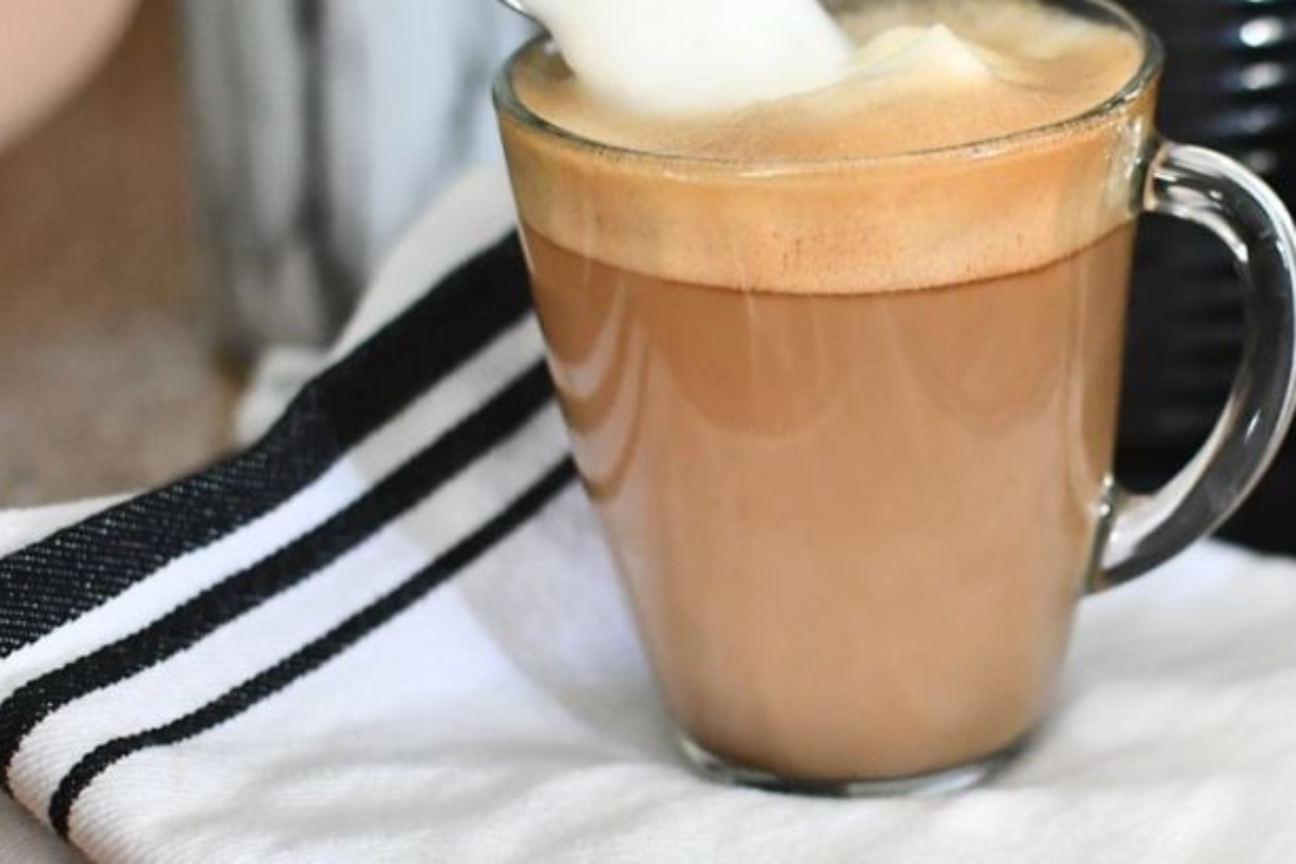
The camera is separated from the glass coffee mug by forty-eight centimetres.
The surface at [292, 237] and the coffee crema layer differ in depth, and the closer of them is the coffee crema layer.
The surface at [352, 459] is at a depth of fifty-three centimetres.
